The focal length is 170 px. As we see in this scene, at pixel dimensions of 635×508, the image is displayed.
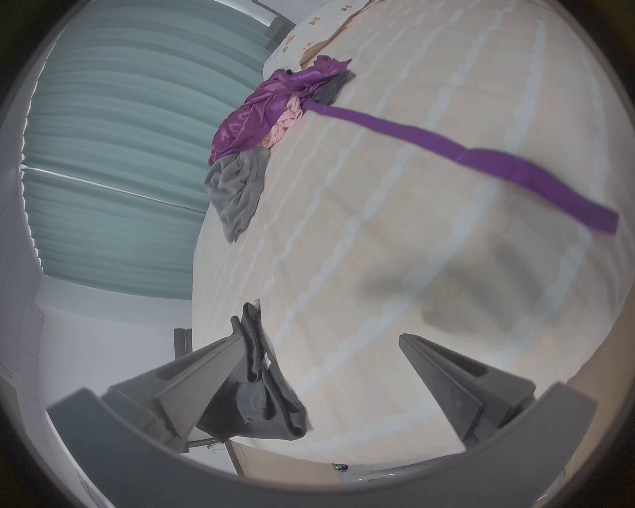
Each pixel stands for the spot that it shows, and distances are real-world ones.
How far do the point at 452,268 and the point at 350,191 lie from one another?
12.2cm

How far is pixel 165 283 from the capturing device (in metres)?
1.87

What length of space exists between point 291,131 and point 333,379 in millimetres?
437

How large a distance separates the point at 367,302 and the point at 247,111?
46.7cm

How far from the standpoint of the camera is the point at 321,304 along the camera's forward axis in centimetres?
17.6

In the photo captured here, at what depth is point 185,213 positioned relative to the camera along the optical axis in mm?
1421

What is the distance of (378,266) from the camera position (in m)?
0.14

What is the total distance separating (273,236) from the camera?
10.85 inches

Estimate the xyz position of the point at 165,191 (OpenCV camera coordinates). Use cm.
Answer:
(-137.2, -56.9, 117.1)

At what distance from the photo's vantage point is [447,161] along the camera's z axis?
105 mm

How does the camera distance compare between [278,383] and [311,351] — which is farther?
[278,383]

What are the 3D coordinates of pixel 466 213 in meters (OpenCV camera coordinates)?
(0.103, -0.028, 0.093)

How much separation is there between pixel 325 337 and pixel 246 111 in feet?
1.58

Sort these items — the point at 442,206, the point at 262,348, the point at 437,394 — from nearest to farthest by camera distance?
the point at 437,394 < the point at 442,206 < the point at 262,348

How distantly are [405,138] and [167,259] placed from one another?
2.43 m

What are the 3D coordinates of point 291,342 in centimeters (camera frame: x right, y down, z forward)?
(-3.3, 11.2, 20.1)

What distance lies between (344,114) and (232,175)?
25.8 centimetres

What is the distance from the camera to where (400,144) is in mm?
137

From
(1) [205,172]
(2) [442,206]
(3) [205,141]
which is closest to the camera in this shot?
(2) [442,206]

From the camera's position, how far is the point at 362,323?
13.9 cm

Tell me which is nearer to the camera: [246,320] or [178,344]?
[246,320]

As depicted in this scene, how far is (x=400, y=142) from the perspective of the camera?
5.41 inches

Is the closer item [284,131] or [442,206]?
[442,206]
